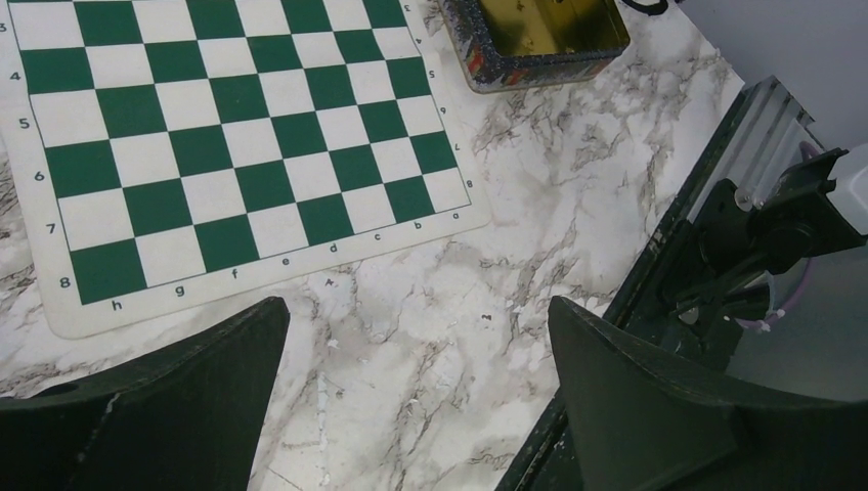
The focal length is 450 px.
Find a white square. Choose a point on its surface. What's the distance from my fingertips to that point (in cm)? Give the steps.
Where the fingertips would meet: pixel (416, 307), depth ≈ 14.9 cm
White square: pixel (94, 214), depth ≈ 29.7 cm
Forward = object depth - fingertip depth = 29.7 - 14.9 = 14.8 cm
Right of the fingertips ≈ -22.6 cm
Down from the fingertips ≈ -4.4 cm
Distance = √(forward² + right² + down²) = √(14.8² + (-22.6)² + (-4.4)²) = 27.4 cm
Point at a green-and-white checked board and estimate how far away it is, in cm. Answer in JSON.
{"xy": [240, 153], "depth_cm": 34.1}
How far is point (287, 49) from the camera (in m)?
0.37
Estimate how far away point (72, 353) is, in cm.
27.7
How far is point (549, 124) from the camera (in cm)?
46.1
